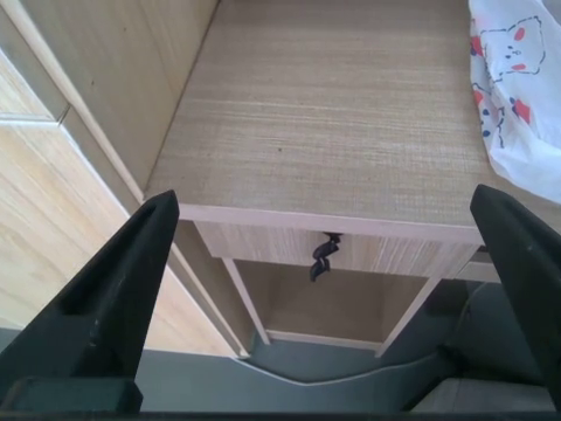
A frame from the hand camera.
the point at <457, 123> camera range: 374 mm
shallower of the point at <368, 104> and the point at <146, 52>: the point at <146, 52>
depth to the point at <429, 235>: 335 mm
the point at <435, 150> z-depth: 358 mm
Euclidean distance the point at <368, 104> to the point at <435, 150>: 83 mm
